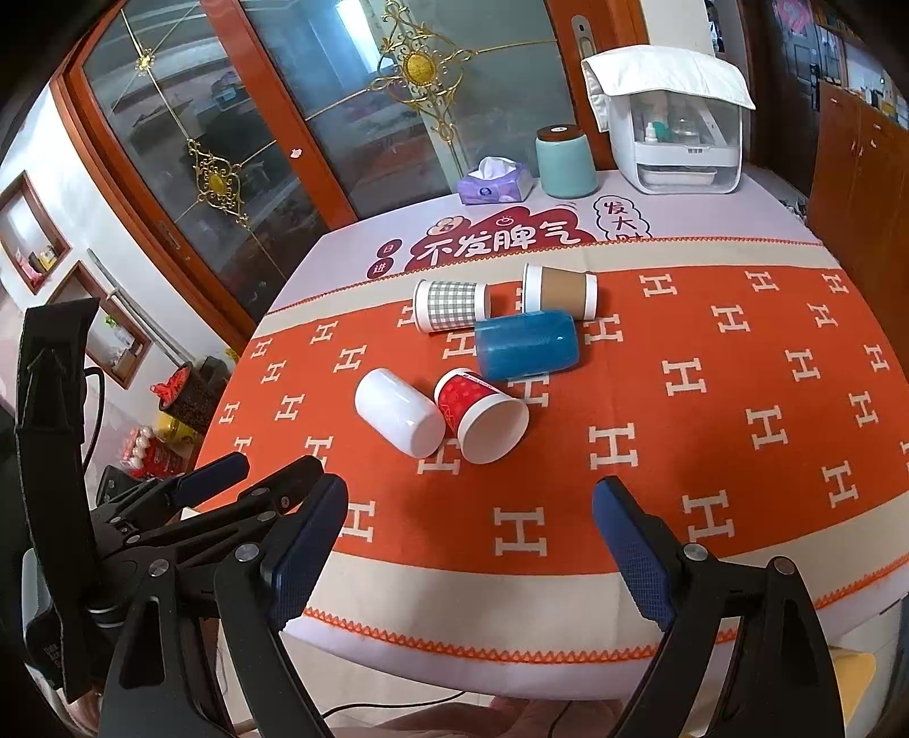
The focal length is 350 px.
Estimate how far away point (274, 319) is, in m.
0.666
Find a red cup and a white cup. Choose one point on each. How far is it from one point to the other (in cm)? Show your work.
Red cup: at (487, 421), depth ≈ 30.8 cm
White cup: at (405, 416), depth ≈ 33.4 cm
Offset in the image plane ≈ 7.9 cm
Depth offset = 33.4 − 30.8 = 2.6 cm
Straight-line distance = √(offset in the image plane² + depth offset²) = √(7.9² + 2.6²) = 8.3 cm
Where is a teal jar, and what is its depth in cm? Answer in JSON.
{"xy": [563, 150], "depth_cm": 51.3}
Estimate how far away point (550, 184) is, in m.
0.595
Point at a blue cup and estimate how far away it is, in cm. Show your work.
Pixel: (525, 344)
Edges: (477, 353), (576, 336)
Apparent span = √((576 − 477)² + (353 − 336)²) = 100 px
Real span ≈ 10.5 cm
Distance from the camera = focal length × real span / apparent span = 350 × 10.5 / 100 = 36.8 cm
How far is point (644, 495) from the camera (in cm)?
27.8
